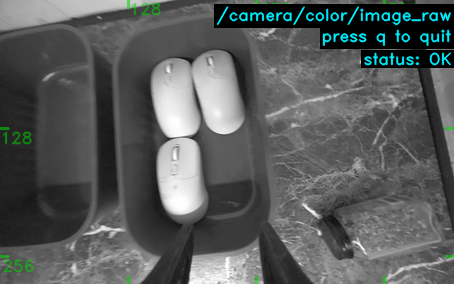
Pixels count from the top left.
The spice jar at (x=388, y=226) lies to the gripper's right.
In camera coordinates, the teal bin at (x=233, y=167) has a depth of 9 in.
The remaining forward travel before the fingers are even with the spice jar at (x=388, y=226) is 2 in.
